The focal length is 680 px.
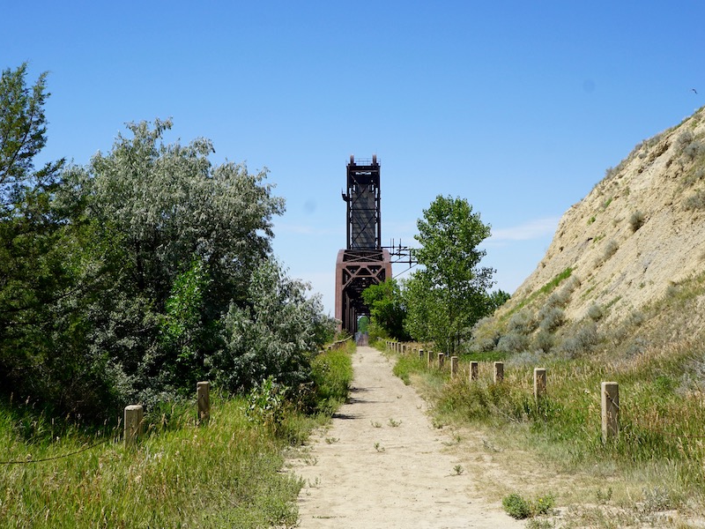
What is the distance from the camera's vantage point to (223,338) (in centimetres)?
1496

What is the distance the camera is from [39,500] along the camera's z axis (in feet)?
18.8

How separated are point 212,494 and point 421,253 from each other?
20909 millimetres

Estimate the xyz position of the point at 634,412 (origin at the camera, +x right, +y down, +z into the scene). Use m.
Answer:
(3.76, 1.97, 9.00)

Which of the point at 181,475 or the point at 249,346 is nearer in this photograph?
the point at 181,475

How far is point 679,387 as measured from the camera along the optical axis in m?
11.9

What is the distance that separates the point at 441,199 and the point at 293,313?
42.8 feet

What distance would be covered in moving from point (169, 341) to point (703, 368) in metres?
10.7

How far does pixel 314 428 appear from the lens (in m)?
13.5

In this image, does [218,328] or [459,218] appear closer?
[218,328]

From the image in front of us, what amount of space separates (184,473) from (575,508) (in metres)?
4.03

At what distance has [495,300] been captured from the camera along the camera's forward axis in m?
31.3

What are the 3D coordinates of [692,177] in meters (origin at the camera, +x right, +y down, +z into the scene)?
(14.41, -3.68, 28.62)

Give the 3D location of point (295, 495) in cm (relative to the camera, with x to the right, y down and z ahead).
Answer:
(-63, 257, 763)

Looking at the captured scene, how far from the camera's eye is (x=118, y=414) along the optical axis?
13832 millimetres

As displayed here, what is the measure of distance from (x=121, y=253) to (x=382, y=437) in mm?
7185

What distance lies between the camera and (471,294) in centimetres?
2688

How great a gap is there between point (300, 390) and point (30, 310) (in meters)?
5.73

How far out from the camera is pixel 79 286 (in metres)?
13.9

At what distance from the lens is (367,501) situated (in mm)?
7463

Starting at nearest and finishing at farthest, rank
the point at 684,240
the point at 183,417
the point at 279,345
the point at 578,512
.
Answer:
the point at 578,512
the point at 183,417
the point at 279,345
the point at 684,240

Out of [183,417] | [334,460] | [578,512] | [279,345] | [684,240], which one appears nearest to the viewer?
[578,512]
